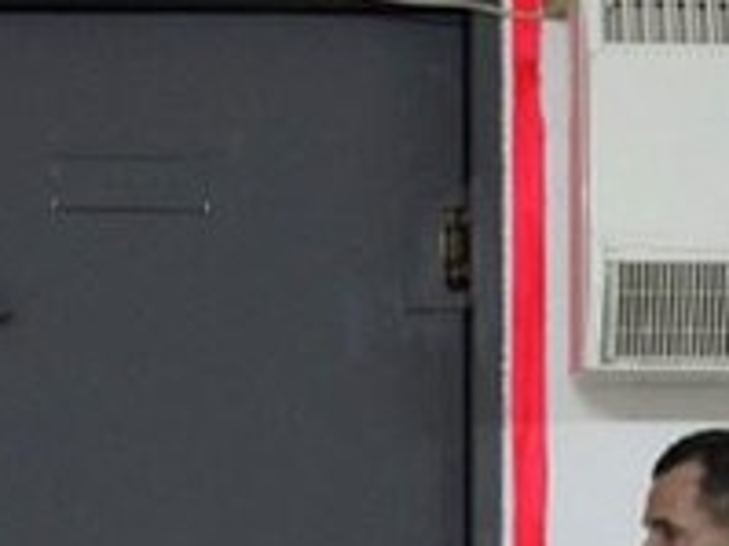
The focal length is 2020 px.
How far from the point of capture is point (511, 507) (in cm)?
299

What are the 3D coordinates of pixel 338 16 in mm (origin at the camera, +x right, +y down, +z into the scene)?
(-40, -384, 3061)

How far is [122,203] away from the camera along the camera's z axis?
3.01 m

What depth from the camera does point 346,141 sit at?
10.0 feet

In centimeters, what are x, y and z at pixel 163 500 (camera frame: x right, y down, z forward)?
(-30, 34, 298)

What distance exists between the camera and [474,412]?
9.82 feet

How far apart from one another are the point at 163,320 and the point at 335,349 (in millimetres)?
260

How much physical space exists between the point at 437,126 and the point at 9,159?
64 centimetres

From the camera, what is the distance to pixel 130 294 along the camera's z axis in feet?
9.82

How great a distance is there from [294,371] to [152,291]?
0.24 m

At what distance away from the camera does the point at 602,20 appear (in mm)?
2901

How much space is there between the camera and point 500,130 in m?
3.02

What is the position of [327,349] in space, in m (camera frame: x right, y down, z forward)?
(-0.06, 0.11, 3.02)

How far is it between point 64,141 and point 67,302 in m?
0.24

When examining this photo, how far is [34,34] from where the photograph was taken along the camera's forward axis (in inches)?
119

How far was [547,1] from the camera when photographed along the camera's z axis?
3041 millimetres

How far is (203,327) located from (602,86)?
677mm

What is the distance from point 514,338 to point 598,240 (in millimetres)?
235
